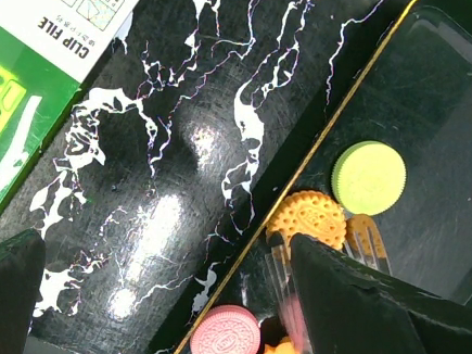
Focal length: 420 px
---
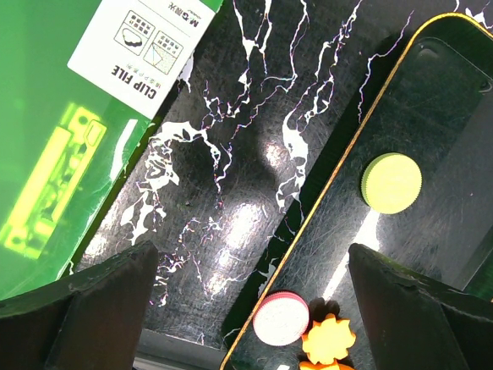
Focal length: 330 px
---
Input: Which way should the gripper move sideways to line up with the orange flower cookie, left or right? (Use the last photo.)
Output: right
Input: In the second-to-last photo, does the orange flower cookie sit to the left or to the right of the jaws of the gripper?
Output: right
